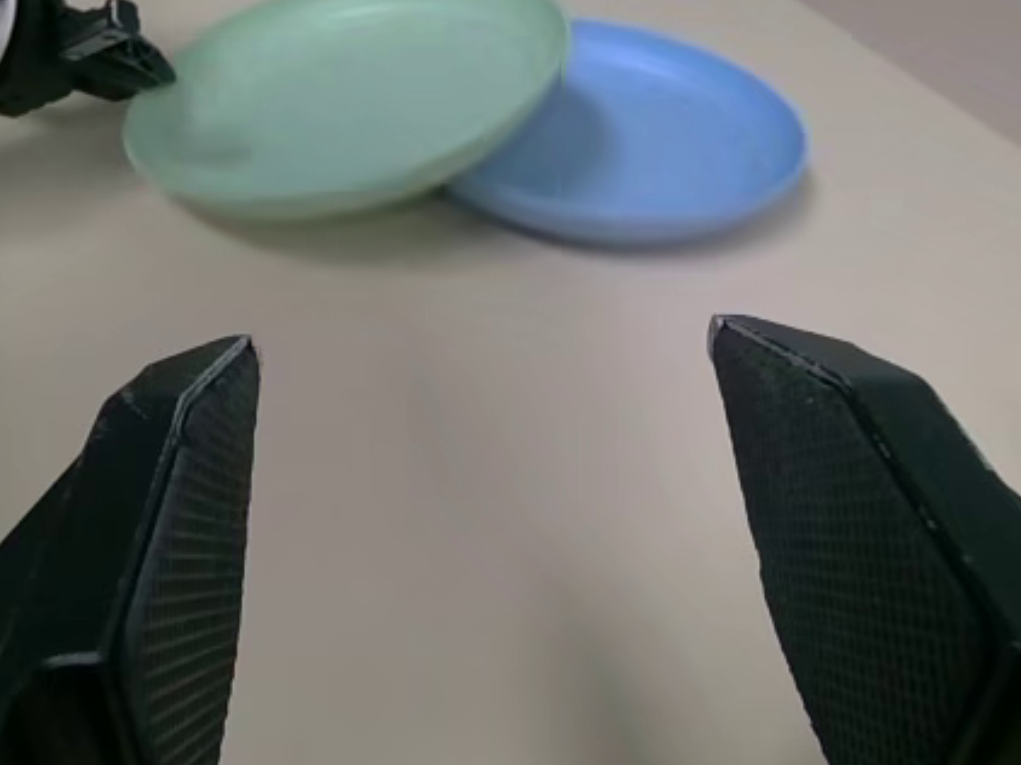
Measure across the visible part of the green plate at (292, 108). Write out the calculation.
True size: about 19.2 cm
Edge pixels: (126, 150), (568, 40)
Size in pixels = sqrt((568 - 126)^2 + (150 - 40)^2) = 455 px
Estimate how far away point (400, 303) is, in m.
0.349
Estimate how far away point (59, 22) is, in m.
0.395
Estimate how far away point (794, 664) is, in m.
0.083
